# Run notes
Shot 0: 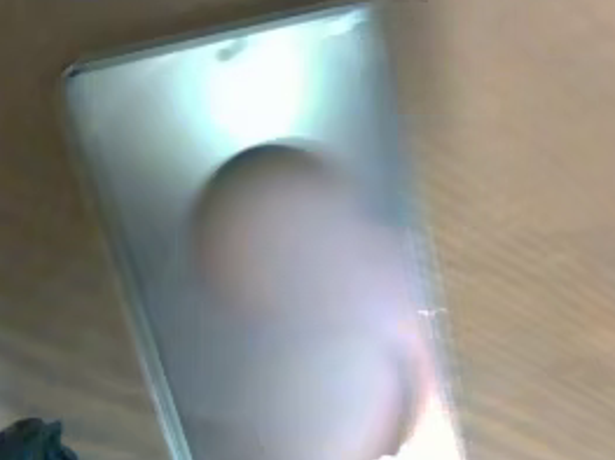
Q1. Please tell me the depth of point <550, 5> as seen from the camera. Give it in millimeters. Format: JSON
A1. {"value_mm": 232}

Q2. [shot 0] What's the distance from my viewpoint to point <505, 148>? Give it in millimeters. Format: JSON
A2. {"value_mm": 233}

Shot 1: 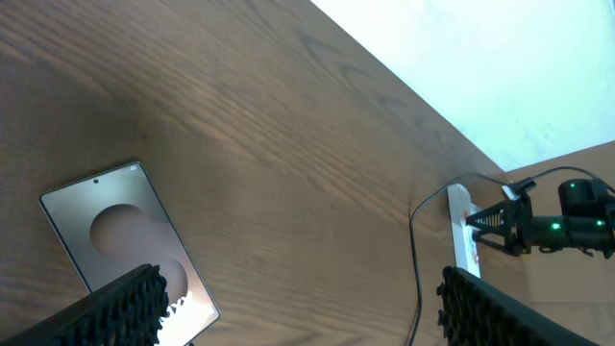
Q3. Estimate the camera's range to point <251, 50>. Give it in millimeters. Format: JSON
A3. {"value_mm": 426}

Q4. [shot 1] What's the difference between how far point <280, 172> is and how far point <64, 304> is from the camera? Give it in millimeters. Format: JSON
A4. {"value_mm": 173}

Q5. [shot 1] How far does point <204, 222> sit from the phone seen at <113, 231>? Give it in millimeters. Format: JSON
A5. {"value_mm": 82}

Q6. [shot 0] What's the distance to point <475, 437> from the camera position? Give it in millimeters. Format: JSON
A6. {"value_mm": 247}

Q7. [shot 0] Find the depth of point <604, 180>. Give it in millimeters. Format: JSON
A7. {"value_mm": 254}

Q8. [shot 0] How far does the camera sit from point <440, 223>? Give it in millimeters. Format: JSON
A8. {"value_mm": 227}

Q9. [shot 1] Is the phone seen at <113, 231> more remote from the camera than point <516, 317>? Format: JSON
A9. {"value": true}

